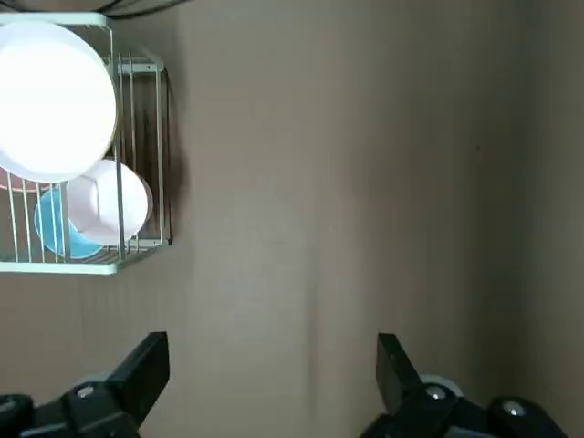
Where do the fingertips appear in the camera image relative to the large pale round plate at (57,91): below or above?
Below.
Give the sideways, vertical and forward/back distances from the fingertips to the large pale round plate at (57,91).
Left 11.2 inches, up 6.9 inches and forward 11.5 inches.
